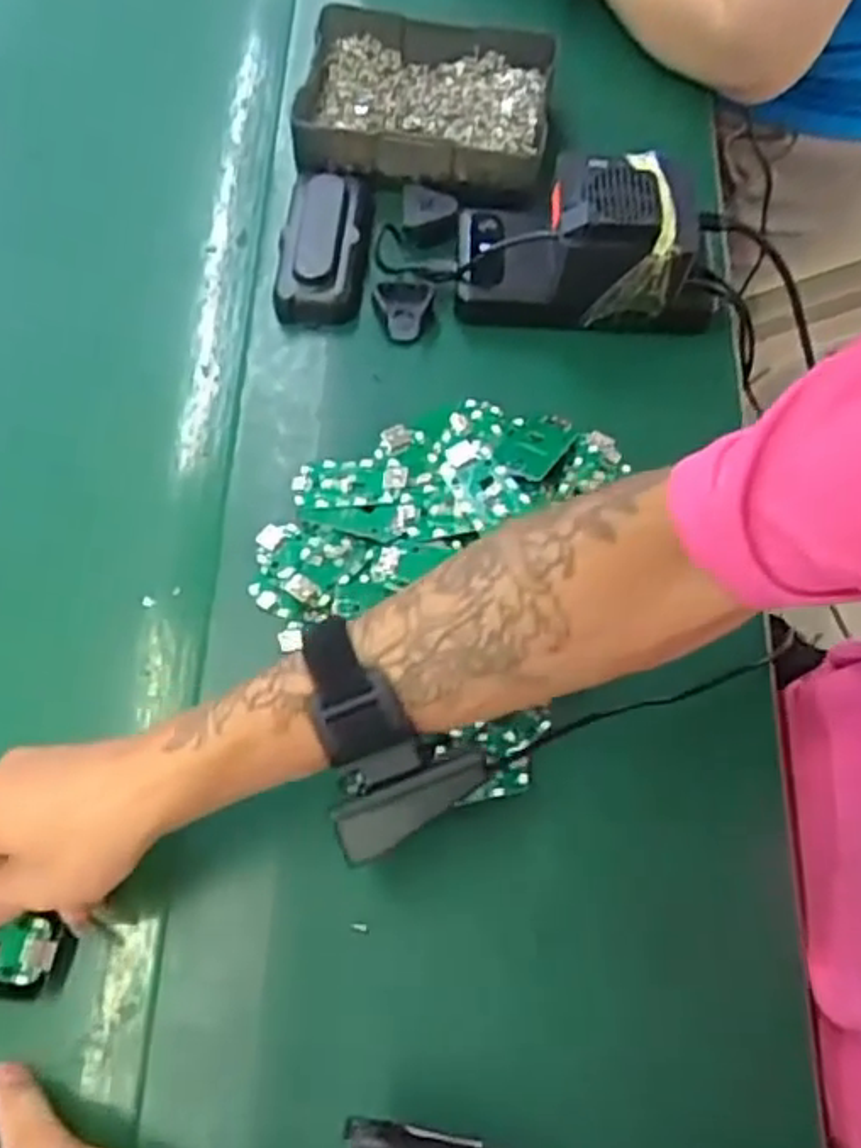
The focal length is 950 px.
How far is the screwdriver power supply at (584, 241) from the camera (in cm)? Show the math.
Endpoints: (458, 237), (701, 237)
True size: about 14.2 cm
Size in the image = 701 - 458 = 243 px
Depth = focal length * true size / size in the image = 950 * 14.2 / 243 = 55.5 cm
